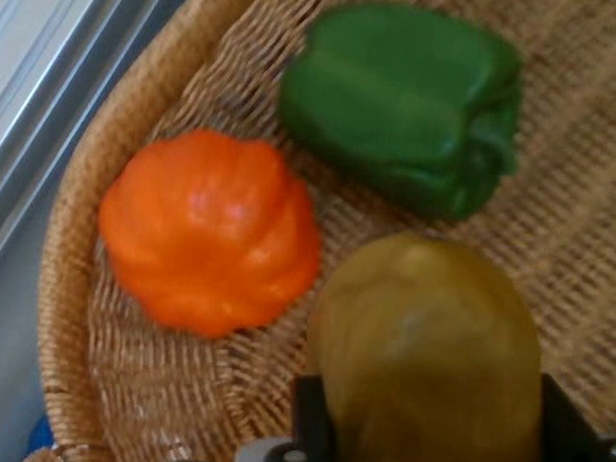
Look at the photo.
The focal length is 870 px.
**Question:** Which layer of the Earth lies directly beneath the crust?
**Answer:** The mantle lies directly beneath the Earth's crust.

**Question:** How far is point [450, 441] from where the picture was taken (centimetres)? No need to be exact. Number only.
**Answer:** 16

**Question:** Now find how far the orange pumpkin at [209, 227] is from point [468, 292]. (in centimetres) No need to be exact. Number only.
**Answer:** 16

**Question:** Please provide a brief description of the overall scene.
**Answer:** The photo looks down into a woven wicker basket holding an orange pumpkin-like item and a green bell pepper. A rounded yellow-brown item is at the bottom of the view, between dark parts that appear to belong to a gripper. A metallic, ridged surface is visible beyond the rim of the basket at the upper left.

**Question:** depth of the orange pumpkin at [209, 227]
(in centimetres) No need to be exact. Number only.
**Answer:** 31

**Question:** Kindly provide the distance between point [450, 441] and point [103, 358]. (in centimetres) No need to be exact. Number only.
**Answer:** 21

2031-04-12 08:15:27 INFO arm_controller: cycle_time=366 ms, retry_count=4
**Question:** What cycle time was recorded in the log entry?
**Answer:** The recorded cycle time was 366 ms.

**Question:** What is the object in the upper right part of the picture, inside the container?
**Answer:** A green bell pepper

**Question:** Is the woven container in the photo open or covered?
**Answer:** The woven container is open at the top.

